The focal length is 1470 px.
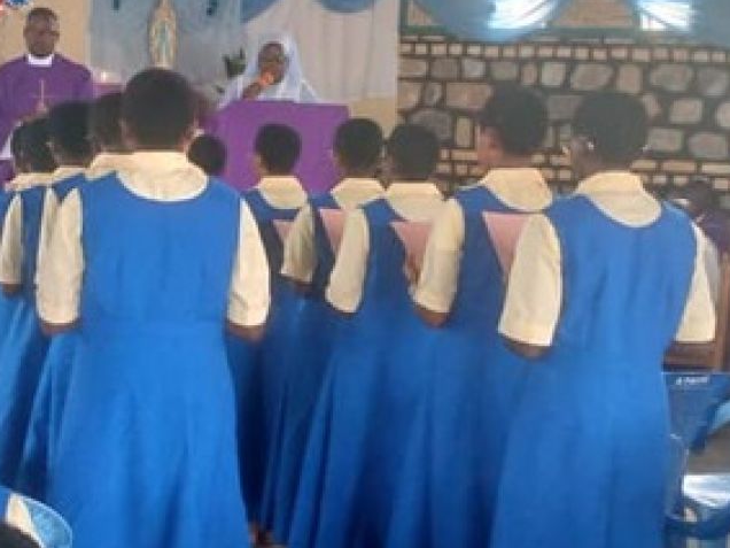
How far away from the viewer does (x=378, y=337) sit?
4.42m

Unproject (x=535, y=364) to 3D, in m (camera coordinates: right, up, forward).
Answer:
(0.40, -0.21, 3.48)

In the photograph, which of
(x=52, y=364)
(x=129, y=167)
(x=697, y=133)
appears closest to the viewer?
(x=129, y=167)

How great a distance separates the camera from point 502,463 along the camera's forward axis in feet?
13.4

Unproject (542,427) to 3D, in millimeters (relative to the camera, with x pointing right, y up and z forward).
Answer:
(410, -357, 3455)

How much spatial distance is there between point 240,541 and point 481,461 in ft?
2.84

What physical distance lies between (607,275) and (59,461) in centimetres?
135

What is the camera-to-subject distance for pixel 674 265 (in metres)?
3.40

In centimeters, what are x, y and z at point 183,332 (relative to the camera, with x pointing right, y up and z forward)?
(-42, -14, 339)

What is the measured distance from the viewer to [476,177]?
10.4 metres

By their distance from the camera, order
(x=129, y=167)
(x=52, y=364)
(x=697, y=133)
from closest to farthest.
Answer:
(x=129, y=167), (x=52, y=364), (x=697, y=133)

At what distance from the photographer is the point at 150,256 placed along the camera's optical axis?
10.7 ft

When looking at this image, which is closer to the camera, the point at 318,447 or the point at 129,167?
the point at 129,167

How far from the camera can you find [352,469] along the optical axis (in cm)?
448

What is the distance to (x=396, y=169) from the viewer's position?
4377 millimetres

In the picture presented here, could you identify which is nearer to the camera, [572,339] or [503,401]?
[572,339]

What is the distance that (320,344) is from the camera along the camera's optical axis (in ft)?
16.0

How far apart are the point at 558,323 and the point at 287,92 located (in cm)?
544

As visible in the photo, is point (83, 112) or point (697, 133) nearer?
point (83, 112)

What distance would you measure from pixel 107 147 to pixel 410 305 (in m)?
1.02

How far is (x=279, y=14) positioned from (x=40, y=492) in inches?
243

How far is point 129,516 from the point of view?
136 inches

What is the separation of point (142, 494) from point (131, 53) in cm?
596
